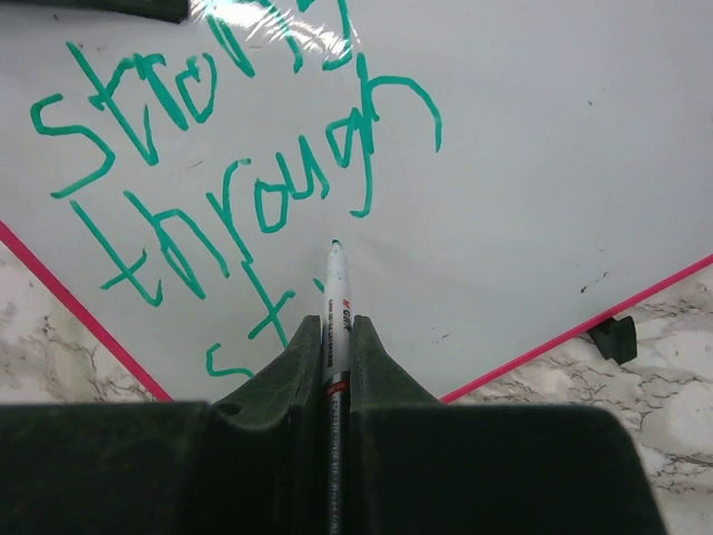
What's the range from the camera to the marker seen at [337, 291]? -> about 0.154 meters
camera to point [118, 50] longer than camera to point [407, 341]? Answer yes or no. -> no
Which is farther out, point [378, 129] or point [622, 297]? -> point [622, 297]
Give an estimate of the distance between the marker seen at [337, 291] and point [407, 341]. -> about 0.106 meters
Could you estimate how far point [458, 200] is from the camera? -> about 0.220 meters
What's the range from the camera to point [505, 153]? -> about 0.214 meters
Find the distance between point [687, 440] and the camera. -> about 0.268 meters
